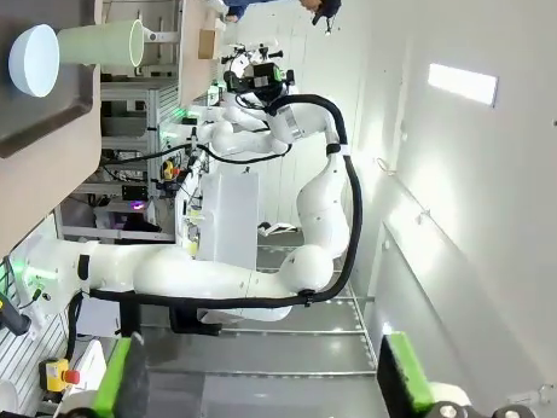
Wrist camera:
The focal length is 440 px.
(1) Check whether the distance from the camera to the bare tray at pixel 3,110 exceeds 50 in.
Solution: no
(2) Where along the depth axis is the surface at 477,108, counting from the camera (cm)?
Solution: 248.3 cm
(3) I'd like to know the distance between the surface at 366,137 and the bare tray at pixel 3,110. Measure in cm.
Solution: 460.9 cm
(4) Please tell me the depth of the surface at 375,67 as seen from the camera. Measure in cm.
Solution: 456.6 cm
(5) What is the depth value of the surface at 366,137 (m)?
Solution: 4.899 m
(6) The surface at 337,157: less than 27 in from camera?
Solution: no
